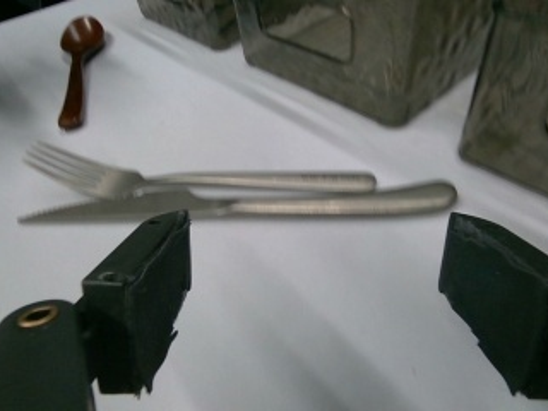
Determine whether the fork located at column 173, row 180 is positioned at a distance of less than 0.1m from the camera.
No.

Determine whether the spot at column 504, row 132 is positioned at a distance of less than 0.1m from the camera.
No.

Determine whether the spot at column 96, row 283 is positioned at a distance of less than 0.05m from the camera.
No.

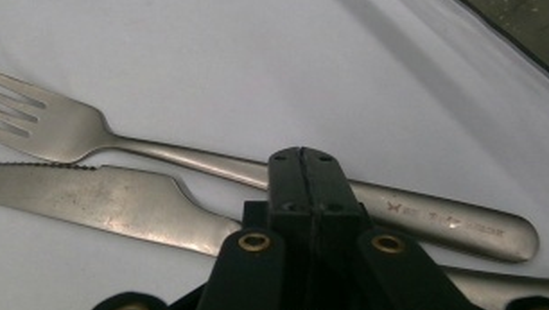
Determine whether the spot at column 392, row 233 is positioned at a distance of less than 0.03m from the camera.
No.

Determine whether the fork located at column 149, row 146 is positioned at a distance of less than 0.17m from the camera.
Yes.

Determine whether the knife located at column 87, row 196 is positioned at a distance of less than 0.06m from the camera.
No.

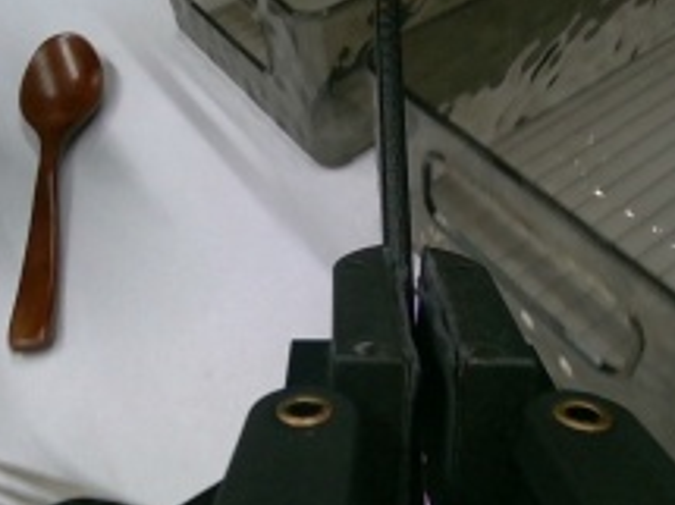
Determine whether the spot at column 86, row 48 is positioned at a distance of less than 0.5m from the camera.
Yes.

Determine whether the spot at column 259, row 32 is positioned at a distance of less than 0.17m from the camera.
No.

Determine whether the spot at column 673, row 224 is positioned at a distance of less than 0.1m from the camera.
No.

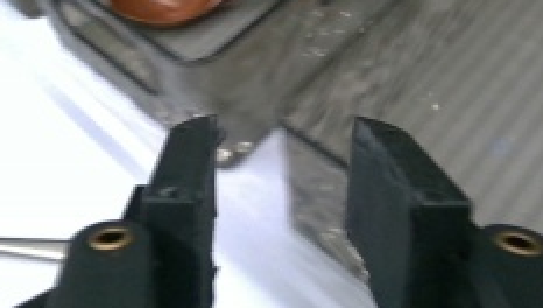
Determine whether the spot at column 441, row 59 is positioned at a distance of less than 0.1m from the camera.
No.

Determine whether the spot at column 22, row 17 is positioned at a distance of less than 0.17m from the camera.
No.

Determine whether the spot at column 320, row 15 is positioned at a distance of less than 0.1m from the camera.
No.

